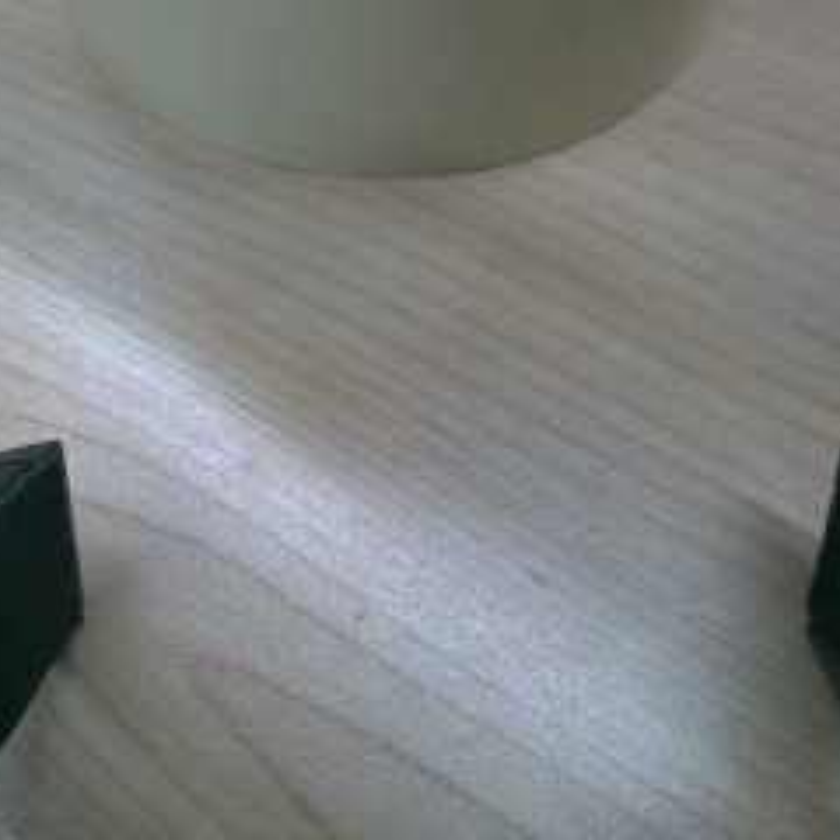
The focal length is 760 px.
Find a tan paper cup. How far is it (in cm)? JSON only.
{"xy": [334, 85], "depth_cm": 11.5}
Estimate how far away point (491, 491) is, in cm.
10.4
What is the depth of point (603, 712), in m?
0.092
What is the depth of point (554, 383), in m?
0.112
